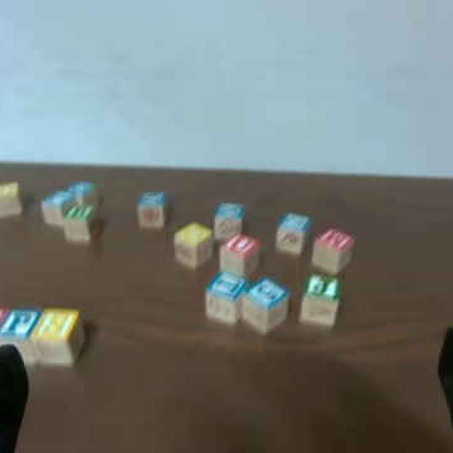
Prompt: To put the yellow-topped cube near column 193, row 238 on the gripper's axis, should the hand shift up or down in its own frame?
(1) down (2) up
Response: 1

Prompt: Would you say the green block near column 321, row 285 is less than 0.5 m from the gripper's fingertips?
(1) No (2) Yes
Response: 2

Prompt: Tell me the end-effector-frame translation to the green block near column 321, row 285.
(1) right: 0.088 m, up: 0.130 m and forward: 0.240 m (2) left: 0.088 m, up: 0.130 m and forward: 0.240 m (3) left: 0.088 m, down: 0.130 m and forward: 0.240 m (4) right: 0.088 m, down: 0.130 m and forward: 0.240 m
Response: 4

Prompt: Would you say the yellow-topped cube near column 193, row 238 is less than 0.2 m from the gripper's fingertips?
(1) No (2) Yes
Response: 1

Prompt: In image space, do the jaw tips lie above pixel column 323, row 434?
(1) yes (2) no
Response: 1

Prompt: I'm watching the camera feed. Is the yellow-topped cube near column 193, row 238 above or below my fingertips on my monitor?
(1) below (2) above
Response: 2

